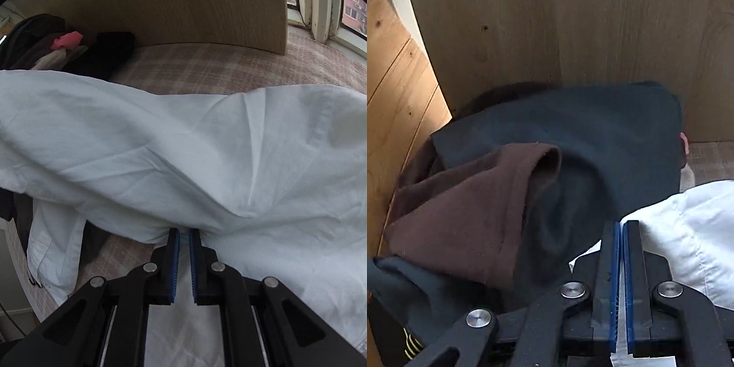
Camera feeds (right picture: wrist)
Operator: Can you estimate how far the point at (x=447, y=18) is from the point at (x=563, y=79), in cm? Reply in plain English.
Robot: The distance from the point at (x=563, y=79) to the point at (x=447, y=18) is 15 cm.
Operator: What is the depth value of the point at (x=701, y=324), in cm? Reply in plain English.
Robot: Measured from the camera, the point at (x=701, y=324) is 6 cm away.
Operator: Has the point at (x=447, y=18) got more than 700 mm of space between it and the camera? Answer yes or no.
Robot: No.
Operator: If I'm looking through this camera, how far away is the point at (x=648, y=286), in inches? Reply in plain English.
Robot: In camera coordinates, the point at (x=648, y=286) has a depth of 3 in.
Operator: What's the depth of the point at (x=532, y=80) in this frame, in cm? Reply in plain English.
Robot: In camera coordinates, the point at (x=532, y=80) has a depth of 35 cm.
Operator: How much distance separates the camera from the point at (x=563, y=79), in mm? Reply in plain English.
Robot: Along the camera's viewing axis, the point at (x=563, y=79) is 343 mm out.
